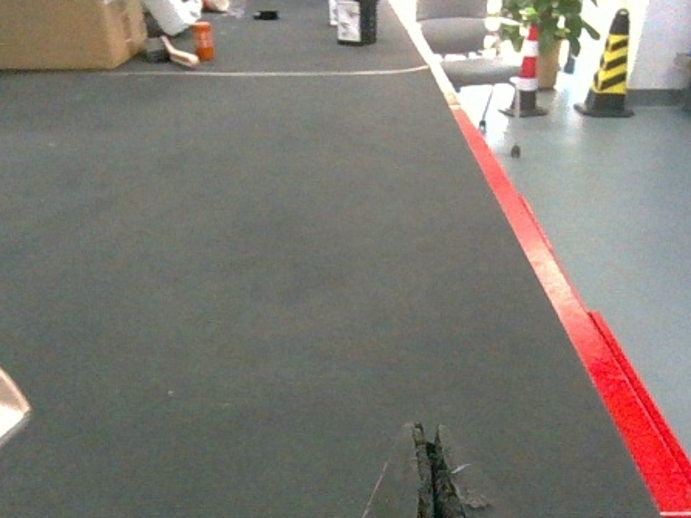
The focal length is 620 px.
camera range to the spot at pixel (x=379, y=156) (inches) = 36.6
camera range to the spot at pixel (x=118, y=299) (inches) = 22.7
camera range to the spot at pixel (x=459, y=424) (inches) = 16.5
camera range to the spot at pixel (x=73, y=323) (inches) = 21.2
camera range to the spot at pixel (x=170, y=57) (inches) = 60.7
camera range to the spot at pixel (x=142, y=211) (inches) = 30.1
